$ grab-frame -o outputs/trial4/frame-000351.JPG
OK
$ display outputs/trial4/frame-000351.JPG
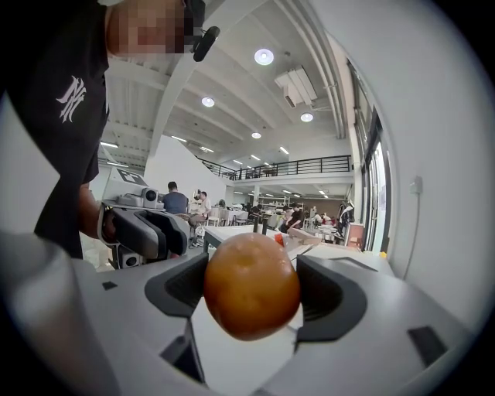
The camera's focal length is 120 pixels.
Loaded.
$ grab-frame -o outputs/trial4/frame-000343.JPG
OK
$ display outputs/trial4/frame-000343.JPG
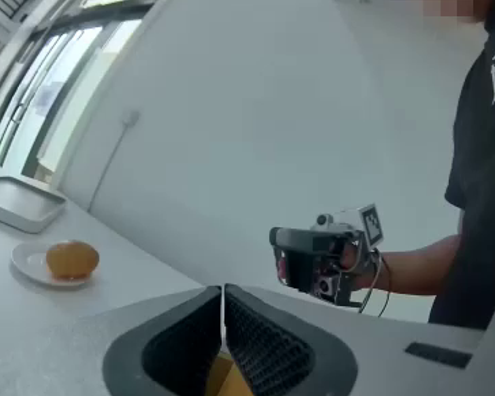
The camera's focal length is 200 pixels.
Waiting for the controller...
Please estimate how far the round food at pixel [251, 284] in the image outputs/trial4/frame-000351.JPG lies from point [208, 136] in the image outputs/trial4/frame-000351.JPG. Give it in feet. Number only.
25.9
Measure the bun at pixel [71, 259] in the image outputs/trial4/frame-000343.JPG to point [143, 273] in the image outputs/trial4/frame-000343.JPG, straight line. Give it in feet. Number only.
0.8
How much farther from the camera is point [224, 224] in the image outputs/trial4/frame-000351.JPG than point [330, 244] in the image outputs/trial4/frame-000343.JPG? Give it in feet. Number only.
13.5
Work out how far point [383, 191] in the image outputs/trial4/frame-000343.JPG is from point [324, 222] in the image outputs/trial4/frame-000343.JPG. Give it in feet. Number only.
2.0
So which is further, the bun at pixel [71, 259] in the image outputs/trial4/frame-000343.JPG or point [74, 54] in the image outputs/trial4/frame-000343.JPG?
point [74, 54] in the image outputs/trial4/frame-000343.JPG
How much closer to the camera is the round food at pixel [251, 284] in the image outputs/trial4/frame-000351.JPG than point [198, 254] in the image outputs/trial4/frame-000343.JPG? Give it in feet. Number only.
2.3
